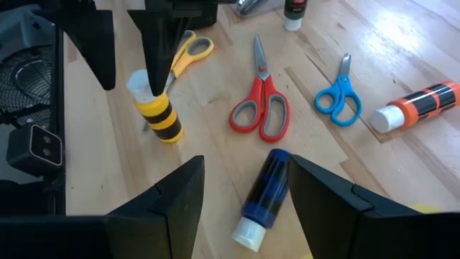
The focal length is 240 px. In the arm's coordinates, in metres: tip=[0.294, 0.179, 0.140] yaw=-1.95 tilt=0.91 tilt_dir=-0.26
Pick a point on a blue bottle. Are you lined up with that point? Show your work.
Blue bottle: at (262, 188)
Where the gripper would land if it went straight down: (261, 216)
Error right in the image: about 0.003 m
Error up in the image: about 0.027 m
Image right, in the arm's axes = (cos(yaw), sin(yaw)) = (cos(-1.95), sin(-1.95)) = (-0.370, -0.929)
Image up, in the arm's axes = (-sin(yaw), cos(yaw)) = (0.929, -0.370)
Move = error right * image right + error up * image up = 0.003 * (-0.370, -0.929) + 0.027 * (0.929, -0.370) = (0.024, -0.013) m
Goal = tip + move = (0.294, 0.179) + (0.024, -0.013) = (0.318, 0.166) m
Length of the move = sqrt(0.024^2 + (-0.013)^2) = 0.027 m
Lined up (within 0.02 m)? 0.027 >= 0.02, so no
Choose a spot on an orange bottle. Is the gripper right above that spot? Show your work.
Orange bottle: at (417, 104)
Where the gripper would land if it went straight down: (261, 216)
Error right in the image: about 0.180 m
Error up in the image: about 0.115 m
Image right, in the arm's axes = (cos(yaw), sin(yaw)) = (cos(-1.95), sin(-1.95)) = (-0.370, -0.929)
Image up, in the arm's axes = (-sin(yaw), cos(yaw)) = (0.929, -0.370)
Move = error right * image right + error up * image up = 0.180 * (-0.370, -0.929) + 0.115 * (0.929, -0.370) = (0.040, -0.210) m
Goal = tip + move = (0.294, 0.179) + (0.040, -0.210) = (0.334, -0.031) m
Length of the move = sqrt(0.040^2 + (-0.210)^2) = 0.214 m
Lined up (within 0.02 m)? 0.214 >= 0.02, so no
